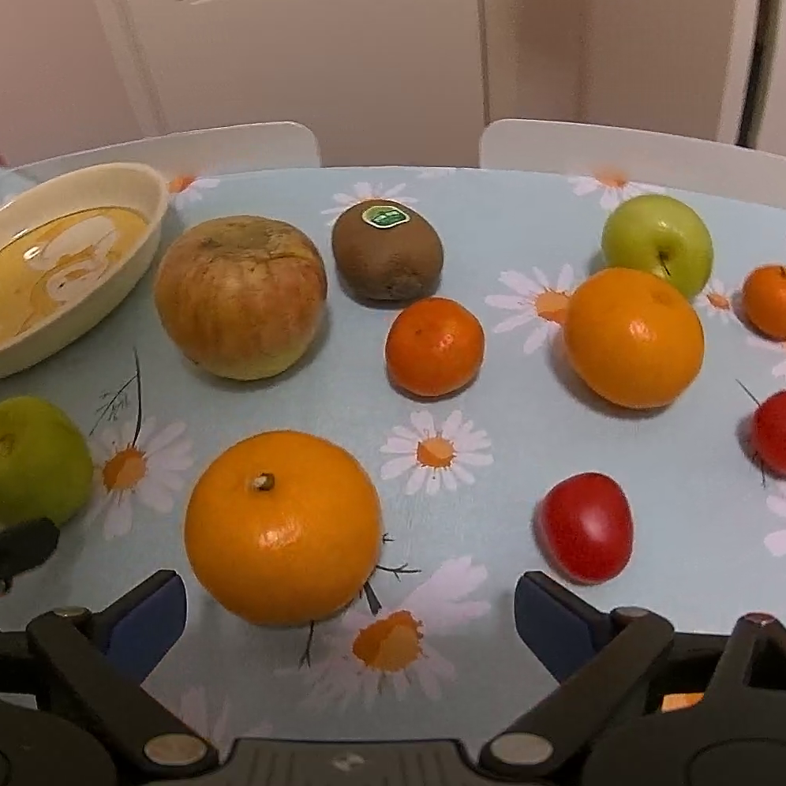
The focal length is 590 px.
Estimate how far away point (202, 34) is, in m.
1.04
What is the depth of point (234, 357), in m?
0.23
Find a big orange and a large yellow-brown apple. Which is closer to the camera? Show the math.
Big orange: at (283, 527), depth ≈ 16.0 cm
Large yellow-brown apple: at (241, 296), depth ≈ 21.0 cm
Comparison: 16.0 < 21.0
Closer to the camera: big orange
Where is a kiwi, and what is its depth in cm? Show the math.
Pixel: (387, 251)
Edges: (332, 252), (443, 252)
Apparent size = 443 − 332 = 111 px
Physical size ≈ 5.1 cm
Depth = focal length × physical size ÷ apparent size = 590 × 5.1 ÷ 111 = 27.1 cm
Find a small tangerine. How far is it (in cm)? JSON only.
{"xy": [776, 300], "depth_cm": 21.6}
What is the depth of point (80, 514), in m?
0.23
